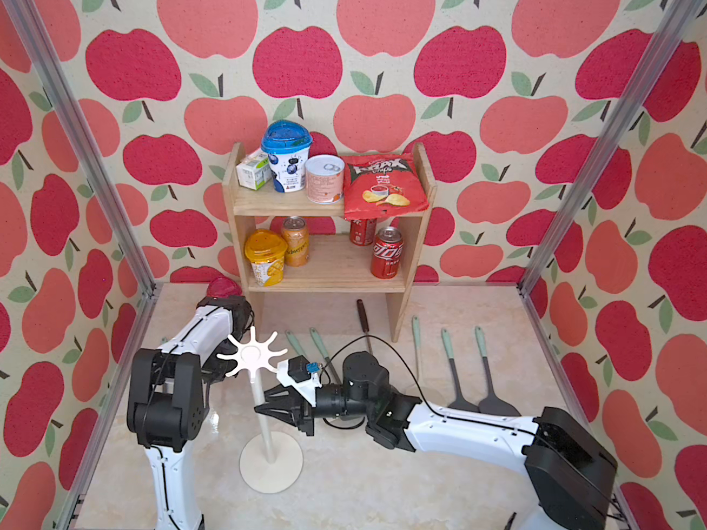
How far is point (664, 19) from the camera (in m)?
0.746
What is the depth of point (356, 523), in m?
0.808
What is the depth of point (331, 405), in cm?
65.3
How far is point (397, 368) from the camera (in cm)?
104.3
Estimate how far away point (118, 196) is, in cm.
104.2
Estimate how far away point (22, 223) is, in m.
0.741
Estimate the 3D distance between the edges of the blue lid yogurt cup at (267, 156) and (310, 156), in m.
0.080
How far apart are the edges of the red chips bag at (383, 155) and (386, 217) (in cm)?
15.7
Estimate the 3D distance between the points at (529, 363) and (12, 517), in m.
1.187
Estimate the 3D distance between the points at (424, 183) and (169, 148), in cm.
60.4
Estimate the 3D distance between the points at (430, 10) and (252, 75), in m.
0.370
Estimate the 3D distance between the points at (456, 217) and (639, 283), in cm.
44.6
